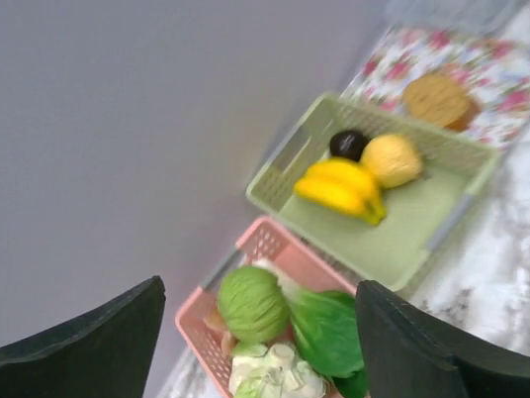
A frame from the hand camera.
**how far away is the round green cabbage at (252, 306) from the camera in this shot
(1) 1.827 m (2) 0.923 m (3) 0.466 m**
3

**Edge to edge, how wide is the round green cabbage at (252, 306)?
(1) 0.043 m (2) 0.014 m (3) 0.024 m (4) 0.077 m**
4

